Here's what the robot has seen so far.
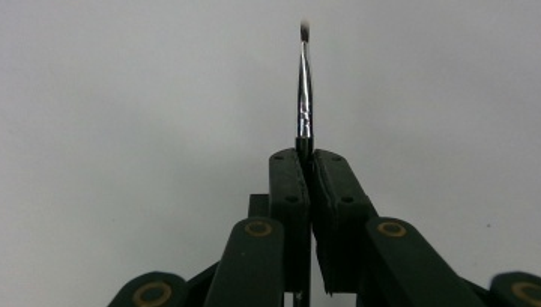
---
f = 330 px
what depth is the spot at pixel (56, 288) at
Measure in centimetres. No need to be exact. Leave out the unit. 14
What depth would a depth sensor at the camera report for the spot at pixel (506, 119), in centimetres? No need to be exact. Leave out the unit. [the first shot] 14
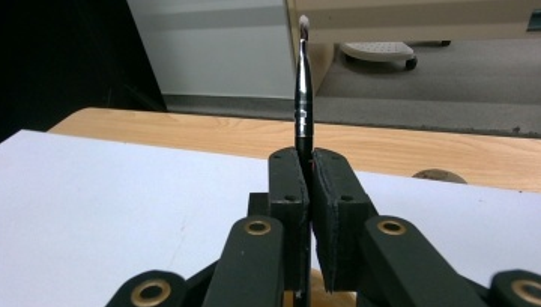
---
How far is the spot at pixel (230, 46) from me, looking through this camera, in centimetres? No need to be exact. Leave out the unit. 145
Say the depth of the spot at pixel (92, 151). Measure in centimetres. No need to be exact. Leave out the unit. 40
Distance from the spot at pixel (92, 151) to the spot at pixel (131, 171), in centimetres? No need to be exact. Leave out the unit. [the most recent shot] 8
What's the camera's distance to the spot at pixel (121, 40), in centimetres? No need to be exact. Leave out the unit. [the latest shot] 136
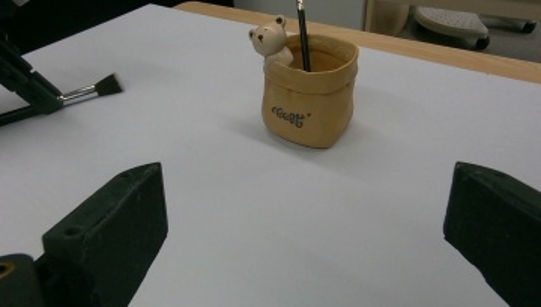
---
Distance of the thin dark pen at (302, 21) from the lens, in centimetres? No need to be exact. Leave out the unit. 29
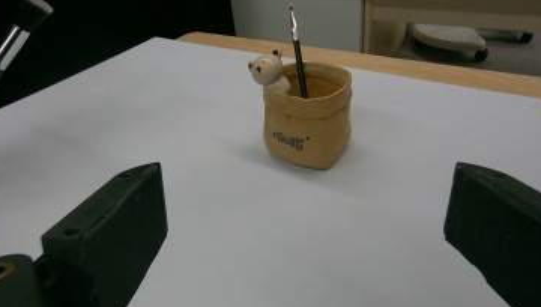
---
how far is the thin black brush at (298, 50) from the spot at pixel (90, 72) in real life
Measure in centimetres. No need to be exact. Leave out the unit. 45
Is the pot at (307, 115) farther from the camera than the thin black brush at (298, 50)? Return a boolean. False
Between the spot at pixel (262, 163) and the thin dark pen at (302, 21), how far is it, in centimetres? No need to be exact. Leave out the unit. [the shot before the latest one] 13
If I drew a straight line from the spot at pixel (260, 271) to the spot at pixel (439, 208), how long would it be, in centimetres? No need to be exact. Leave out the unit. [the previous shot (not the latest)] 14
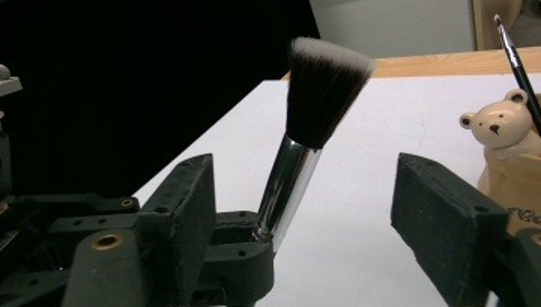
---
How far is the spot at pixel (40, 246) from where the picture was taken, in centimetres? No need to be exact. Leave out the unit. 13
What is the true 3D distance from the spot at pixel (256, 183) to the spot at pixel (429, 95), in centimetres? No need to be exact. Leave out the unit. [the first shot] 8
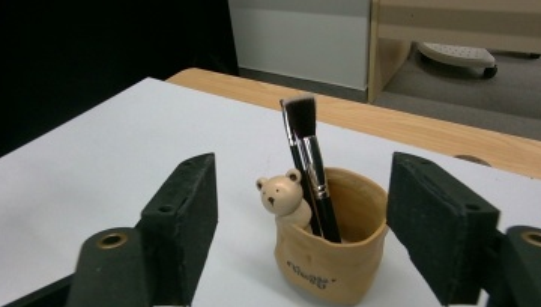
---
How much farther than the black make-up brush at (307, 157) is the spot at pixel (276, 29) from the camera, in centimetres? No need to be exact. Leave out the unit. 138
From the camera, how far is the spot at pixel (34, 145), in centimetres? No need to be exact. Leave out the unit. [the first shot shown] 15
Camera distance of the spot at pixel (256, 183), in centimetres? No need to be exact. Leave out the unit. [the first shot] 14
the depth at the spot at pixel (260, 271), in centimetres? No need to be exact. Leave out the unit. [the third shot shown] 21
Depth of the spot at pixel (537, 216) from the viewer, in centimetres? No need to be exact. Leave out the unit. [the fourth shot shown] 7
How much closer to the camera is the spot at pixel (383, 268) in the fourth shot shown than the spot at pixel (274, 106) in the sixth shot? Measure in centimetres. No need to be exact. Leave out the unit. 30
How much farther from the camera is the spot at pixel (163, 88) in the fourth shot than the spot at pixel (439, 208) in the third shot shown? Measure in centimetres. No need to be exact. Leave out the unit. 26
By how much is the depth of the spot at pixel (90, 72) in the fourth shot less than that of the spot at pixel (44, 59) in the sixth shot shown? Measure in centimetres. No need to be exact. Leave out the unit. 54
